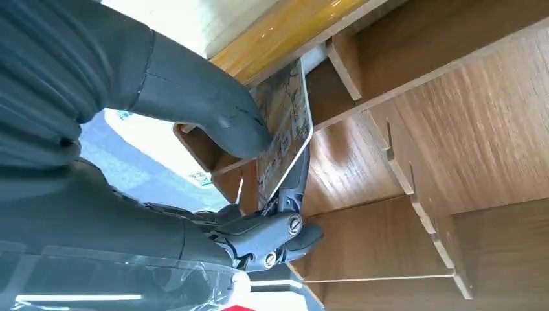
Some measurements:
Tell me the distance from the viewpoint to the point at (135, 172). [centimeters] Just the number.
198.1
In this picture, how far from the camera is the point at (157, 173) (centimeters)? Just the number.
196.3
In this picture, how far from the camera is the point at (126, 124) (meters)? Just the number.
0.223
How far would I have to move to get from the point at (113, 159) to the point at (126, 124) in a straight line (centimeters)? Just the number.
191.7
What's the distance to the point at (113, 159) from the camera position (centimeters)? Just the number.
187.7
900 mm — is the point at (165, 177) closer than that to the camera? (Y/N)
N
